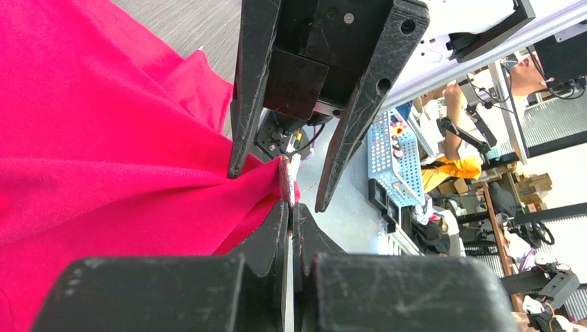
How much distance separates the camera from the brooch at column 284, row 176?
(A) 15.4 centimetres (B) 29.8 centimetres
A
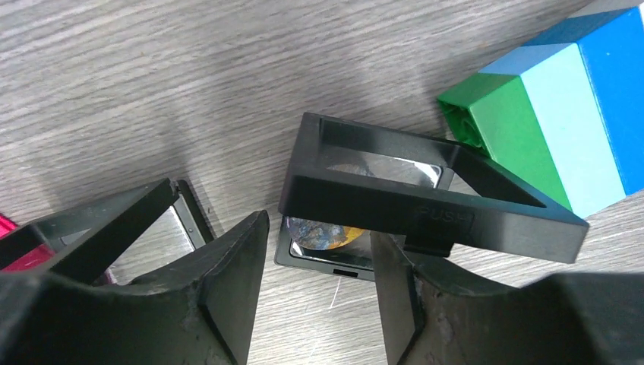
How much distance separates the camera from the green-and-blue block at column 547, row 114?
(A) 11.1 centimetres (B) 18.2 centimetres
A
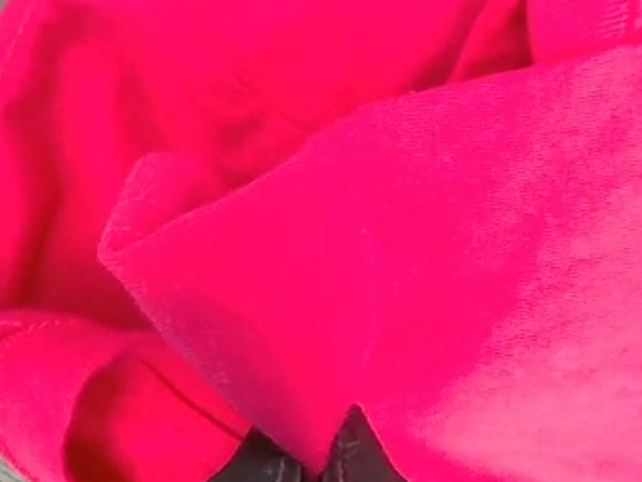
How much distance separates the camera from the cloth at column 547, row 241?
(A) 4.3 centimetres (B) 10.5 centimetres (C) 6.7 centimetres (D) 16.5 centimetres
D
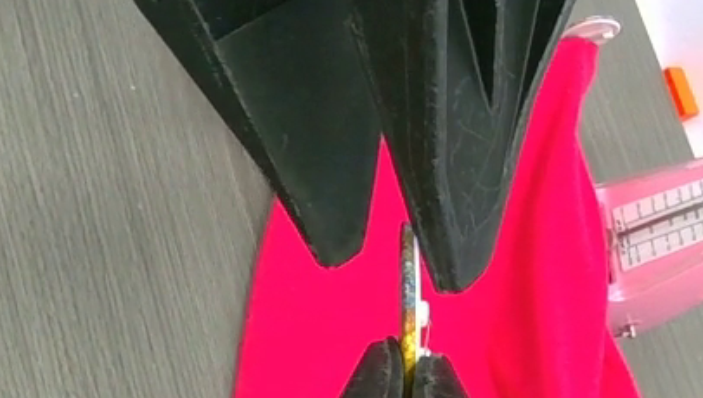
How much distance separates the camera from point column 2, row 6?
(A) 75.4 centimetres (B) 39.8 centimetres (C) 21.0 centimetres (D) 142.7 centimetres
B
